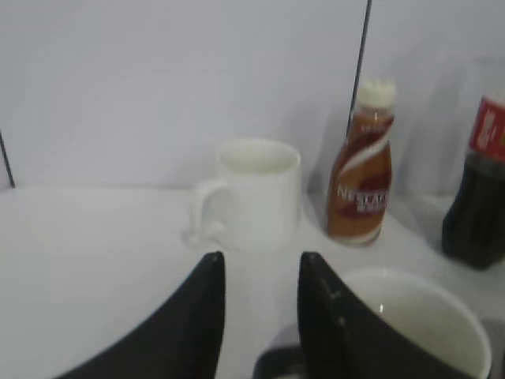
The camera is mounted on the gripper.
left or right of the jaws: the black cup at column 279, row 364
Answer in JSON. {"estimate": "right"}
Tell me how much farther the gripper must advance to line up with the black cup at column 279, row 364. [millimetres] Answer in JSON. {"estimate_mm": 46}
